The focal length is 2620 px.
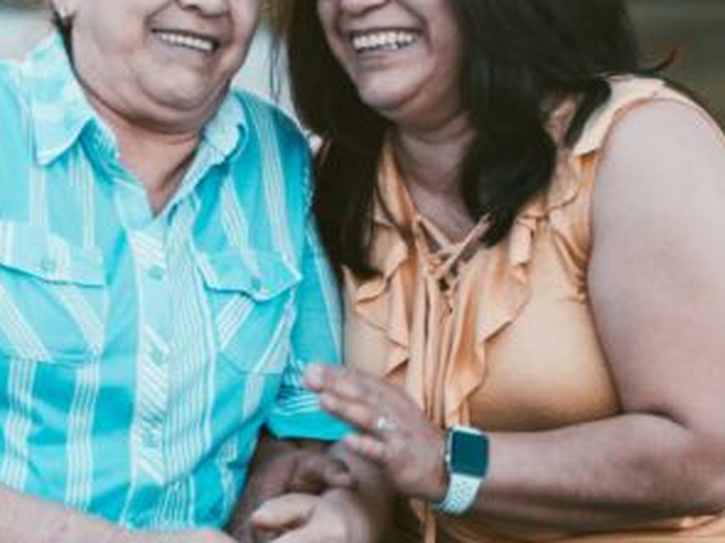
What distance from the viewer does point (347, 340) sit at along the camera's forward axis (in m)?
3.55

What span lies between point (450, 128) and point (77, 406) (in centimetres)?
73

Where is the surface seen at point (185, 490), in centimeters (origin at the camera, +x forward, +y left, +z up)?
(325, 22, -27)

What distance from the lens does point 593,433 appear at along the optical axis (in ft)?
10.9

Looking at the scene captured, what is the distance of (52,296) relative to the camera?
10.4 ft

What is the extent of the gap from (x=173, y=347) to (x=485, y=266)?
18.7 inches

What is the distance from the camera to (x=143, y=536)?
3088mm

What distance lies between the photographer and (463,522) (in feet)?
11.7

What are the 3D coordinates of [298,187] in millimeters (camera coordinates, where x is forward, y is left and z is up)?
(3537, 86, 113)

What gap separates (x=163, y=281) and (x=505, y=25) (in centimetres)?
61

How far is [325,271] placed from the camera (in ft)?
11.5

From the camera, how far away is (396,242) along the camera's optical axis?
357cm

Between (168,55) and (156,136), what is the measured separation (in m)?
0.12

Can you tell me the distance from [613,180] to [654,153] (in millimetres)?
65

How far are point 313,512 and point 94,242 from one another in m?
0.43

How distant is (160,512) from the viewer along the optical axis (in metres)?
3.23

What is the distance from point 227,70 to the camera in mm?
3393

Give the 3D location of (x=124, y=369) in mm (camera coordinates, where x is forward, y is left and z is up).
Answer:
(3162, 288, -119)
